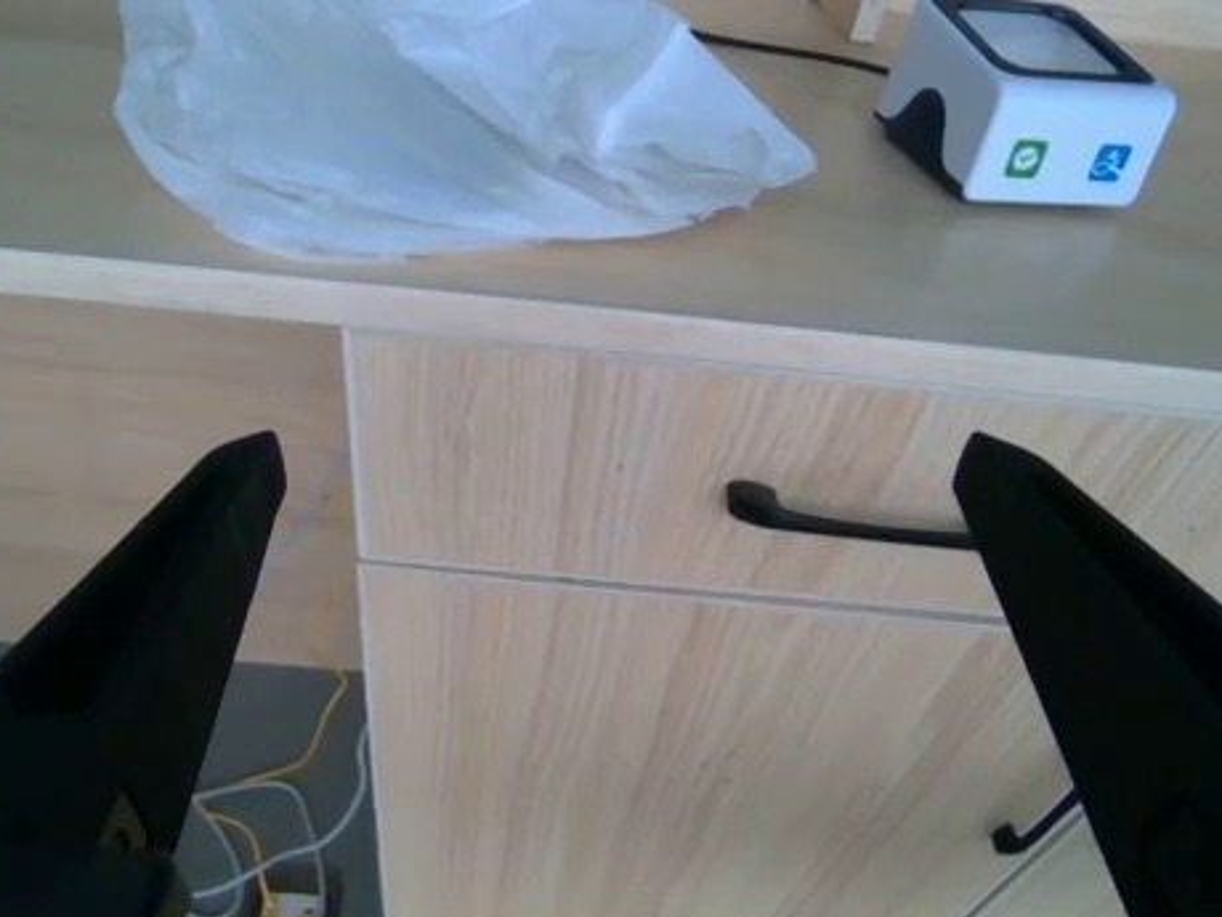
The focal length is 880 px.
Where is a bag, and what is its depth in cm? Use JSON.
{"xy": [431, 120], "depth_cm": 27.8}
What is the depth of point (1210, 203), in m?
0.45
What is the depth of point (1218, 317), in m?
0.35
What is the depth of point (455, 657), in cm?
44.7
